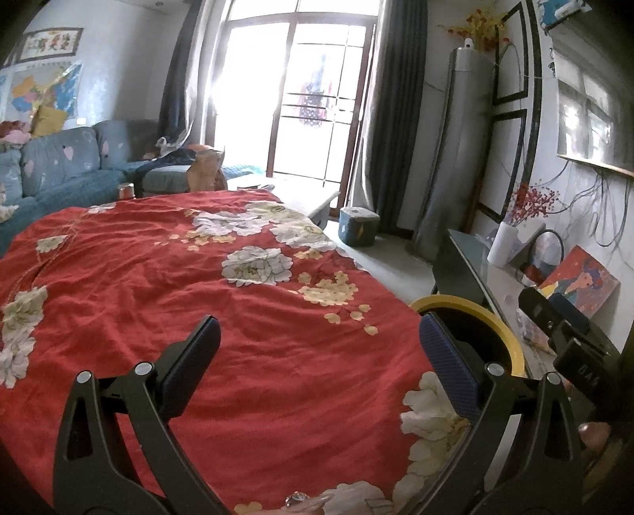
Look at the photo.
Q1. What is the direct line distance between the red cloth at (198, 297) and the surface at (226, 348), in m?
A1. The 3D distance between the red cloth at (198, 297) and the surface at (226, 348) comes to 0.090m.

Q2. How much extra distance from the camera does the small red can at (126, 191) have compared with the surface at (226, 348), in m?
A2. Subtracting the depth of the surface at (226, 348) from that of the small red can at (126, 191) gives 0.411m.

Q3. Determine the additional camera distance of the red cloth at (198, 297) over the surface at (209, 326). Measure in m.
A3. The additional distance from the camera to the red cloth at (198, 297), beyond the surface at (209, 326), is 0.182m.

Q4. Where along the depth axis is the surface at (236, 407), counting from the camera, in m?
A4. Relative to the camera, the surface at (236, 407) sits at a depth of 0.163m.

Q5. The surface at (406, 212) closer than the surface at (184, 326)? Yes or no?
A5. no

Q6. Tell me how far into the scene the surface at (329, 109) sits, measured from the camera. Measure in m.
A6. The distance from the camera to the surface at (329, 109) is 2.087m.

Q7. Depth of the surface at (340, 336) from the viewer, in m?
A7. The distance between the lens and the surface at (340, 336) is 0.258m.

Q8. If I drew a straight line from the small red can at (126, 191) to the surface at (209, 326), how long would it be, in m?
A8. The straight-line distance between the small red can at (126, 191) and the surface at (209, 326) is 0.845m.

